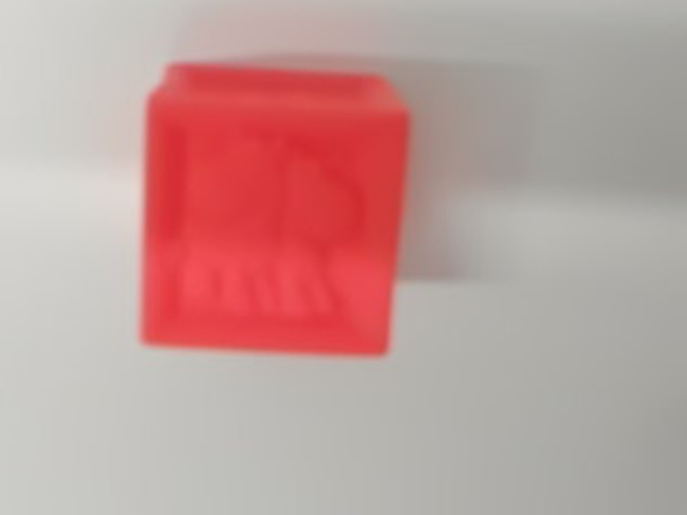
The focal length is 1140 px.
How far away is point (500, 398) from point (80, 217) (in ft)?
0.40

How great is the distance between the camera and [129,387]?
0.30 m

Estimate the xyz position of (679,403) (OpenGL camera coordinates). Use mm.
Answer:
(89, -39, -311)

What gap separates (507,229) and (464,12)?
56 mm

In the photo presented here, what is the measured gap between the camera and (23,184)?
0.28 m

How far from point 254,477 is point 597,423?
0.307 feet

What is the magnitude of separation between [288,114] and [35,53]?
8.1cm

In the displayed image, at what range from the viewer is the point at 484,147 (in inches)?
11.37

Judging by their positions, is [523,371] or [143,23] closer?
[143,23]

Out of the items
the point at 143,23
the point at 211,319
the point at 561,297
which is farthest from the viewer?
the point at 561,297

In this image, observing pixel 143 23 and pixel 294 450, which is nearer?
pixel 143 23

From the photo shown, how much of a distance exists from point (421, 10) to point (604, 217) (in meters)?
0.07

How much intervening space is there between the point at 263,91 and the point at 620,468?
143 millimetres

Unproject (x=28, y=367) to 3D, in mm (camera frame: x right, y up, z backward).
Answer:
(-84, -29, -299)

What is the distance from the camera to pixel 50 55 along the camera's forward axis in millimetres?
277

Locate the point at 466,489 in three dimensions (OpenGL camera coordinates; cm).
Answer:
(3.4, -6.3, -31.6)

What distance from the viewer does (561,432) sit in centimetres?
31.2

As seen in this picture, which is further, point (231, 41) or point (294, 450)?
point (294, 450)

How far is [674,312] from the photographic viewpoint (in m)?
0.30

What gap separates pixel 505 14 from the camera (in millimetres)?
280

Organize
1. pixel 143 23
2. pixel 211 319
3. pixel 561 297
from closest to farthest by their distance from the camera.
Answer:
pixel 211 319, pixel 143 23, pixel 561 297

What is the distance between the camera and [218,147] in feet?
0.76

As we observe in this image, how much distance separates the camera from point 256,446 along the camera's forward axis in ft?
1.01
